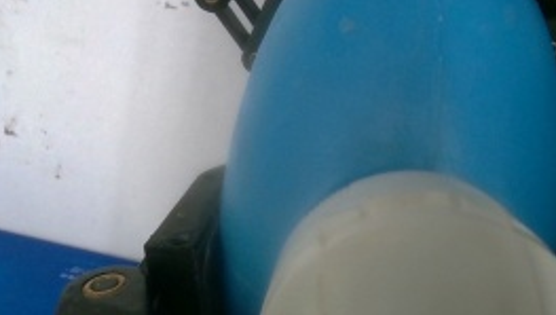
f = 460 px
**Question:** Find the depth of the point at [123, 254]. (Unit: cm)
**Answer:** Around 34.9 cm.

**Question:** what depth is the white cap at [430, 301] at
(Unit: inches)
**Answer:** Roughly 2.0 in from the viewpoint.

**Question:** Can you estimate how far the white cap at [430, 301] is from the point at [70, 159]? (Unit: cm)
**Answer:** Best guess: 32.6 cm.

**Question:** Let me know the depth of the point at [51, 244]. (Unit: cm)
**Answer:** Somewhere near 34.9 cm.

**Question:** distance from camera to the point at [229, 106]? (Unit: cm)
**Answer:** The depth is 30.9 cm.

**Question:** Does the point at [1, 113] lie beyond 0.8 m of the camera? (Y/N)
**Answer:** N.

